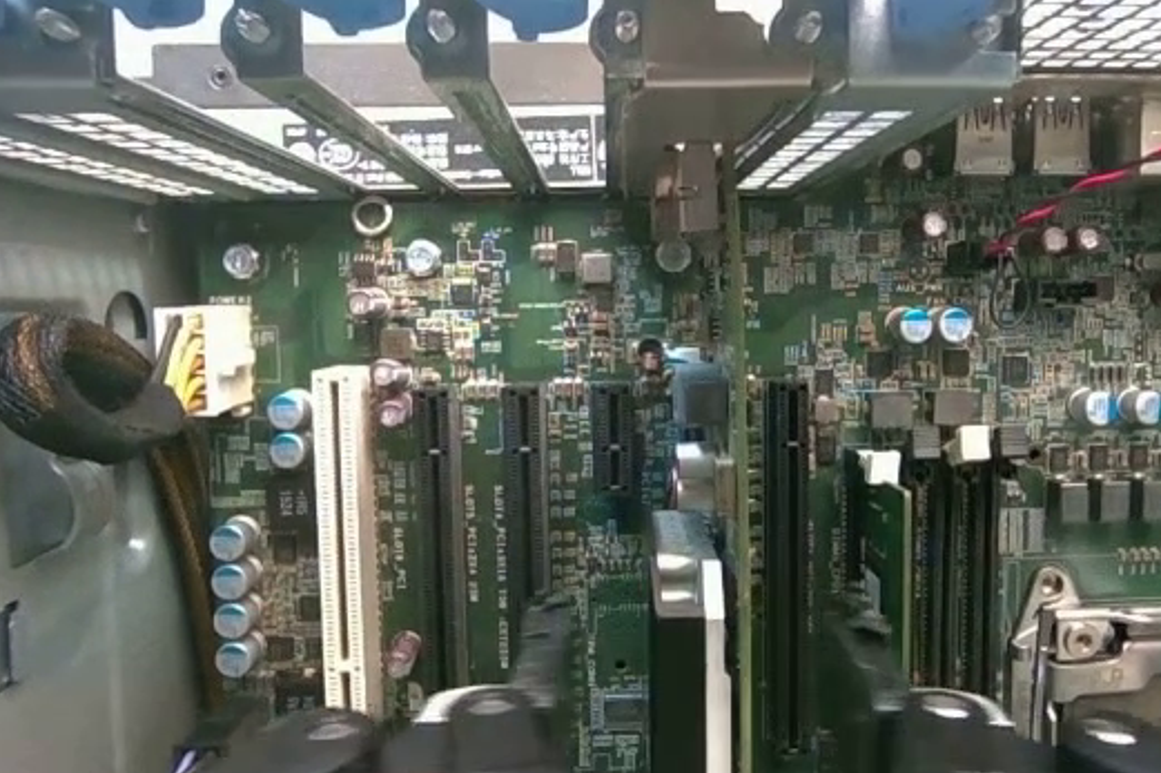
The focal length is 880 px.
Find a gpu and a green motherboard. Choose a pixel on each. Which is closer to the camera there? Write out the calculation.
Gpu: at (694, 671), depth ~ 14.2 cm
Green motherboard: at (504, 324), depth ~ 20.7 cm
Comparison: 14.2 < 20.7
Closer to the camera: gpu
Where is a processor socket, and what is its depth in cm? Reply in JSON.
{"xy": [1148, 635], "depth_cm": 21.6}
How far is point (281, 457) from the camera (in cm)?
19.9
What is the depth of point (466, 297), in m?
0.205
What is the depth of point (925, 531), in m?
0.213
